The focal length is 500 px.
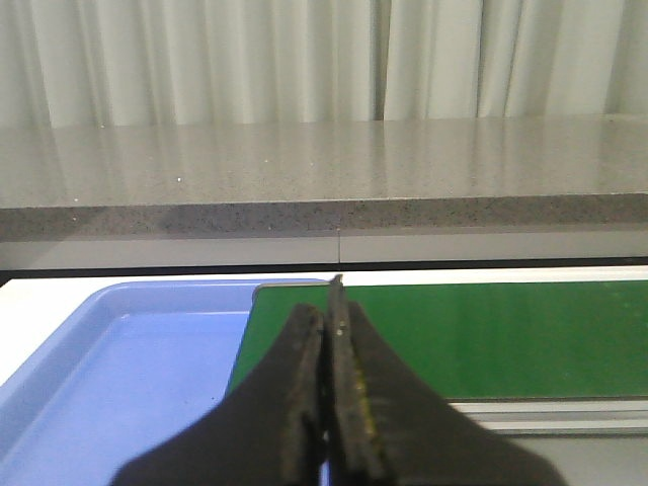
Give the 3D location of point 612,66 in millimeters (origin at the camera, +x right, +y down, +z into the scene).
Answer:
(588, -320, 1032)

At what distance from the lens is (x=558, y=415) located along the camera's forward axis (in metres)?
0.306

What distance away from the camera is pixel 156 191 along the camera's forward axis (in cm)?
64.0

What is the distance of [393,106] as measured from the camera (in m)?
1.057

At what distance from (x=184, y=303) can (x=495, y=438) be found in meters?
0.502

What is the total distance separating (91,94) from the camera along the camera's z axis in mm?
1089

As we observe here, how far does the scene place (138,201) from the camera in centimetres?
60.6

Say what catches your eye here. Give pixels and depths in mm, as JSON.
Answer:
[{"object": "green belt", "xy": [466, 335], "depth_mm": 365}, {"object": "blue tray", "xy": [123, 366], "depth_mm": 452}]

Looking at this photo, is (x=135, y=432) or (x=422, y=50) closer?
(x=135, y=432)

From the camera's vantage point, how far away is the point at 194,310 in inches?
20.93

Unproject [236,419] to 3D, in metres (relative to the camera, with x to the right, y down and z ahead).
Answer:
(-0.012, 0.026, 0.066)

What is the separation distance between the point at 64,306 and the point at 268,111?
24.95 inches

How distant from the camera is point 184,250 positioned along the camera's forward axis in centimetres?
62.0

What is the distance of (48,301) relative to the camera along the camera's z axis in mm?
566

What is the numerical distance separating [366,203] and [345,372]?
0.513m

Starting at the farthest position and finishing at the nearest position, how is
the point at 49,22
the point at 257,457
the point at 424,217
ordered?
the point at 49,22
the point at 424,217
the point at 257,457

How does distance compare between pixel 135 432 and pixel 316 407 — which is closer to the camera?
pixel 316 407
